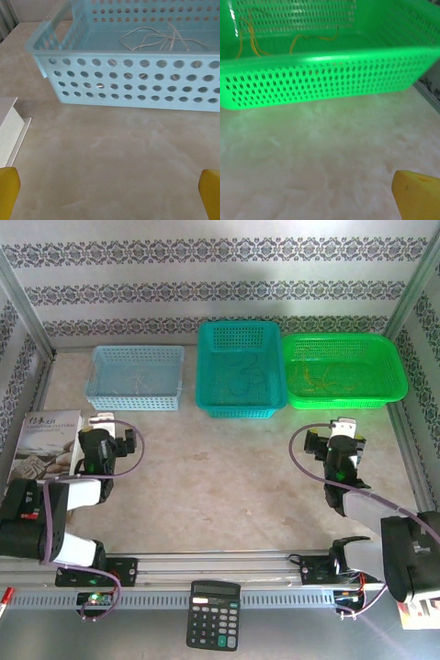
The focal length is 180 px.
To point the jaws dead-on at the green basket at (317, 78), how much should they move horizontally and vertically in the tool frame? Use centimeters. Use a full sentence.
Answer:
Along its own axes, the gripper should go toward the green basket at (317, 78) by 1.6 centimeters to the right and 1.7 centimeters up.
